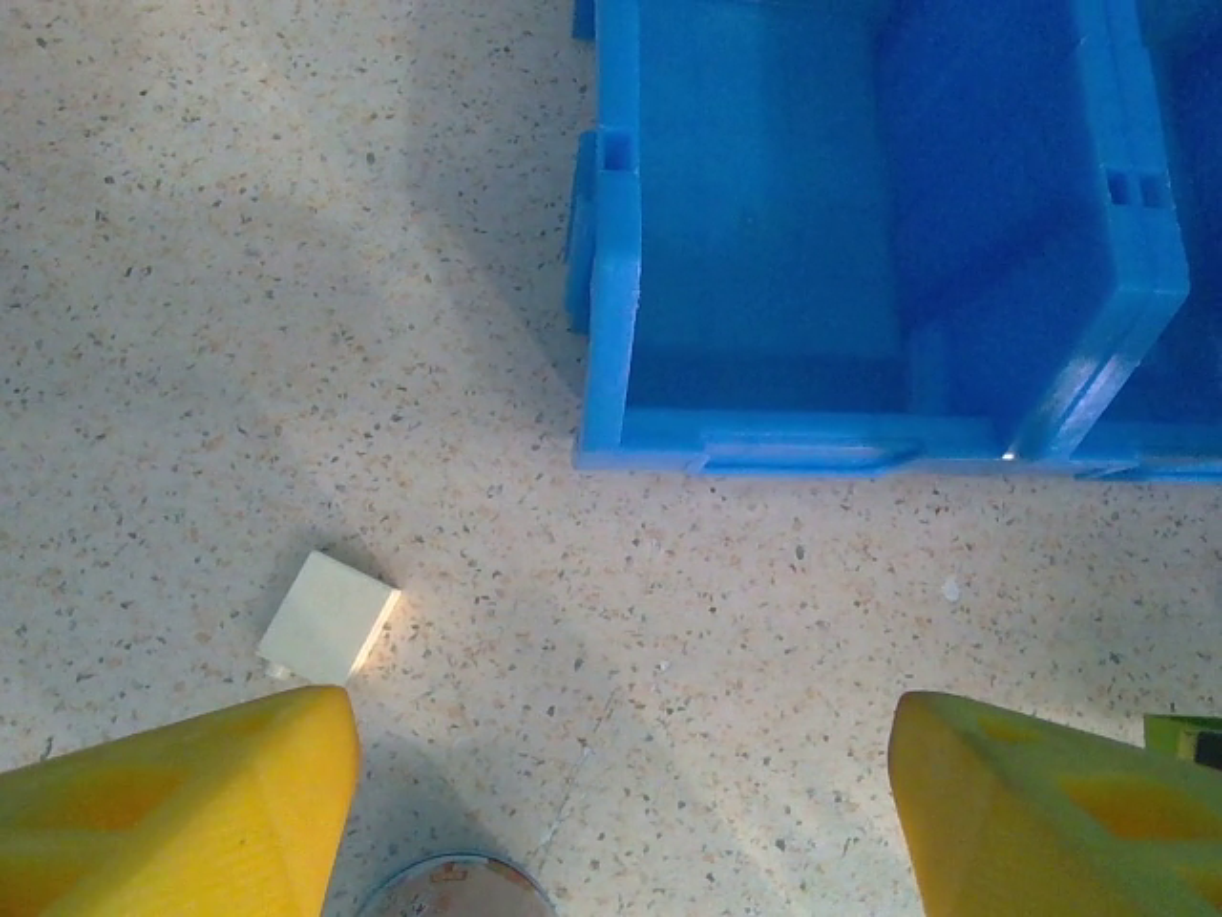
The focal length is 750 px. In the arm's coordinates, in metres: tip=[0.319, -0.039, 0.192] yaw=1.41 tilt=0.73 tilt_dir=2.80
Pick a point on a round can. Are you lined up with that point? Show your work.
Round can: pixel (455, 883)
Where the gripper would land if it went straight down: (545, 673)
Gap right in the picture ≈ -0.028 m
Gap up in the picture ≈ -0.061 m
Picture right, in the arm's axes = (cos(yaw), sin(yaw)) = (cos(1.41), sin(1.41)) = (0.160, 0.987)
Picture up, in the arm's axes = (-sin(yaw), cos(yaw)) = (-0.987, 0.160)
Move = gap right × picture right + gap up × picture up = -0.028 × (0.160, 0.987) + (-0.061) × (-0.987, 0.160) = (0.056, -0.037) m
New position = tip + move = (0.319, -0.039) + (0.056, -0.037) = (0.375, -0.076) m
Distance to move = √(0.056² + (-0.037)²) = 0.067 m
Lined up (within 0.02 m)? 0.067 ≥ 0.02, so no
